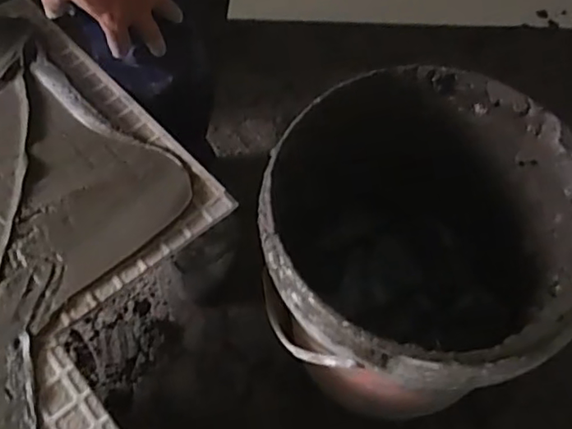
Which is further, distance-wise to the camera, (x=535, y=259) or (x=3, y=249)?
(x=535, y=259)

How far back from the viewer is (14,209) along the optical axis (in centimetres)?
58.8

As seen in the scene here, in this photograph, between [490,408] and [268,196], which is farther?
[490,408]

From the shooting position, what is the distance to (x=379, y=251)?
86.7cm

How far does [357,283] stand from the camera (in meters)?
0.883

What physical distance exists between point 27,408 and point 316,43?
0.816 m

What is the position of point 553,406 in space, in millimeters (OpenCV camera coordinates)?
(341, 242, 768)

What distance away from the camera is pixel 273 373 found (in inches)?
31.72

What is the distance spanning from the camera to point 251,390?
796mm

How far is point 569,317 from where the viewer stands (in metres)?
0.466

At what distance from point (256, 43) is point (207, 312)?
53.6 cm

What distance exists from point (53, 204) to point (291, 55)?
0.606m

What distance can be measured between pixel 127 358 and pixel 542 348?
56.5cm

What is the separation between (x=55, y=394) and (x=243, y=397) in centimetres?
33.8

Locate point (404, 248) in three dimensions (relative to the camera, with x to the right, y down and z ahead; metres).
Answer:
(0.170, 0.047, 0.840)

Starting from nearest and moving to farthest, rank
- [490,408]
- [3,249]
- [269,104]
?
1. [3,249]
2. [490,408]
3. [269,104]

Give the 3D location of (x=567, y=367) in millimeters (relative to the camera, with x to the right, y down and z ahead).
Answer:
(366, 197, 780)

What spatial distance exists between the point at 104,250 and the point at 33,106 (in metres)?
0.217

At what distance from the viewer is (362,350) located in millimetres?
483

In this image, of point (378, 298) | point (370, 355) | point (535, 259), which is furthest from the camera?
point (378, 298)

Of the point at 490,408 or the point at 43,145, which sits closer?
the point at 43,145

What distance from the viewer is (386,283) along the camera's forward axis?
2.808 ft

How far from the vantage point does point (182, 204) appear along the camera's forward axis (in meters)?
0.604
